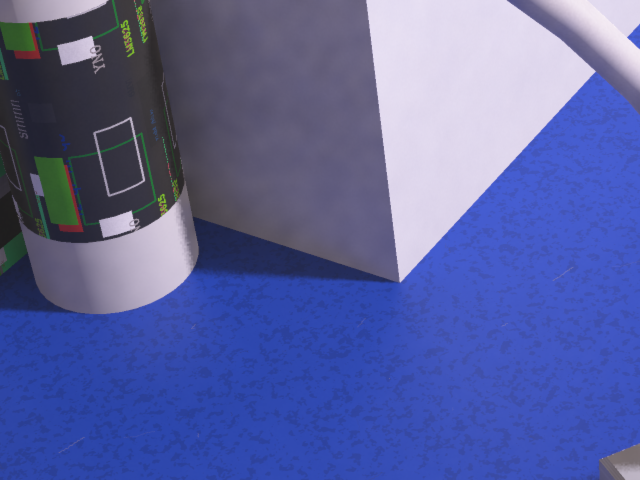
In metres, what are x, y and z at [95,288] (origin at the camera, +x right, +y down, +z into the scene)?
(-0.098, 0.021, 0.808)

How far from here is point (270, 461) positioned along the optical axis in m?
0.730

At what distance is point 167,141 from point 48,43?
0.082 meters

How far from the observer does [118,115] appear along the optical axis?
76.1 centimetres

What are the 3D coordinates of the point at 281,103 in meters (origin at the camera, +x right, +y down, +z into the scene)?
(-0.016, -0.058, 0.786)

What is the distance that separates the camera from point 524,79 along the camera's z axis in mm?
859

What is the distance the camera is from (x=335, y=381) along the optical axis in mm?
763

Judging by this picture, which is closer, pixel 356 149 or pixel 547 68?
pixel 356 149

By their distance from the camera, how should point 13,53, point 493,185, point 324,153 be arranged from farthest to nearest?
point 493,185
point 324,153
point 13,53

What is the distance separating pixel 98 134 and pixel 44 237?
0.208 feet

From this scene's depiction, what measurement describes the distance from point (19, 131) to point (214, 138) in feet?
0.323

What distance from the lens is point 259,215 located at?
838mm

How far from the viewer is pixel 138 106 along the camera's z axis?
76.7 centimetres

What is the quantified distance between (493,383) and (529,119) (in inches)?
6.80

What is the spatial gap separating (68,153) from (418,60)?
15.1cm

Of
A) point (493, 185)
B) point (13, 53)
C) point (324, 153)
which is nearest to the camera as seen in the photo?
point (13, 53)

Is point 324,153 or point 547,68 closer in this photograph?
point 324,153

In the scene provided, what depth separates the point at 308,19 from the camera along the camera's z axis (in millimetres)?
748

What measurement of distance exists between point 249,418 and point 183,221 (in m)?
0.110

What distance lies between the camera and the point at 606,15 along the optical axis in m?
0.918

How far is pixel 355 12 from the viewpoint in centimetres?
73.0

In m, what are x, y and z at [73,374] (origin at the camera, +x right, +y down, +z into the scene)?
(-0.105, 0.057, 0.786)
